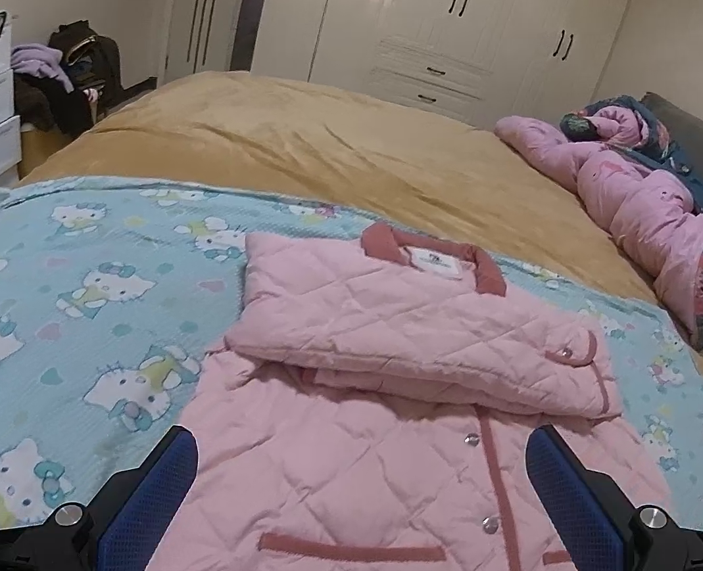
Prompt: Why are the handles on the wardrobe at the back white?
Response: They aren't white; they're dark.

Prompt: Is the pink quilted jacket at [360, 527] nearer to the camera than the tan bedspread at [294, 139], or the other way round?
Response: The pink quilted jacket.

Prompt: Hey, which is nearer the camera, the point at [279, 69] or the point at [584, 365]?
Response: The point at [584, 365].

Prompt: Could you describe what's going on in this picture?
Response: A pink quilted garment lies partly folded on a bed, between the two fingers of a gripper. Beneath it is a light blue cover with cartoon cats, and a tan cover spreads out behind. Pale cupboards line the back of the room, with bunched bedding to the right and a pile of clothes and a dark bag to the left.

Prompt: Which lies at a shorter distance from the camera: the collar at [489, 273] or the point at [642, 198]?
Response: The collar.

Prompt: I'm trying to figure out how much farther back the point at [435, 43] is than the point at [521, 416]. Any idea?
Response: 187.6 centimeters.

